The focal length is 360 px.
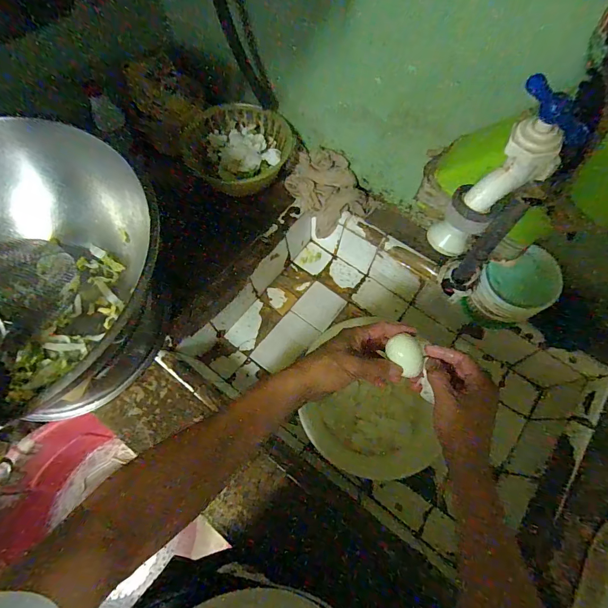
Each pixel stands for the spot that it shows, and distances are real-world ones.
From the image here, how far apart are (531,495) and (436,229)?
1.489ft

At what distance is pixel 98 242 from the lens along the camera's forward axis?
540 mm

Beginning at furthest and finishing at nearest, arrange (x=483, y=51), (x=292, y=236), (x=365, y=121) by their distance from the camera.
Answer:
(x=292, y=236) → (x=365, y=121) → (x=483, y=51)

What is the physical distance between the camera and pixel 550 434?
56.9 centimetres

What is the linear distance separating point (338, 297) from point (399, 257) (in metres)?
0.15

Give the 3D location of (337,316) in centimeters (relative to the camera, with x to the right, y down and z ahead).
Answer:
(6.9, 2.7, 73.7)

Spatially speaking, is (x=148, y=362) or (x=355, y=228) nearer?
(x=148, y=362)

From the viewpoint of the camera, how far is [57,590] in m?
0.39

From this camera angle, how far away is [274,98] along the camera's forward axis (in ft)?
2.15

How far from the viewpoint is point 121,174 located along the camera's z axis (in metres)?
0.51

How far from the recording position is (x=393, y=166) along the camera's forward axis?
658 mm

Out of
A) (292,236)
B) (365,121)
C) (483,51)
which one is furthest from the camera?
(292,236)

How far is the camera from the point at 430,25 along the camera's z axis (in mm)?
526

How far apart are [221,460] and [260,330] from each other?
0.882 ft

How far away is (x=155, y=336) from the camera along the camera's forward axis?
1.909 feet

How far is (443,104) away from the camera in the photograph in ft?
1.90

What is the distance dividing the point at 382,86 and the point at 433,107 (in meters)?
0.09

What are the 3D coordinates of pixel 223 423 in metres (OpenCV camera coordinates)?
(-0.123, 0.182, 0.543)

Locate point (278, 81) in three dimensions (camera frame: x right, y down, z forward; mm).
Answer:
(-45, -396, 634)

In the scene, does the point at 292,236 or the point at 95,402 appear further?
the point at 292,236

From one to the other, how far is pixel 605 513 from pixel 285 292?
607 millimetres

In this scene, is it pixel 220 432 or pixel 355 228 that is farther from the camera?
pixel 355 228

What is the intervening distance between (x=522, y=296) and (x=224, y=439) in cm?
50.6
